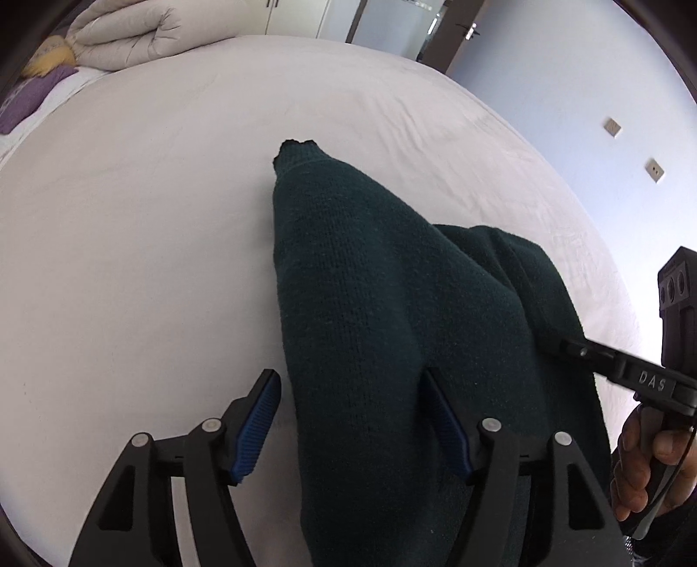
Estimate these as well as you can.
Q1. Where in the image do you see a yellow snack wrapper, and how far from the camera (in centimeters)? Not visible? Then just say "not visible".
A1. not visible

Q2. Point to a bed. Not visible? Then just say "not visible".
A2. (130, 217)

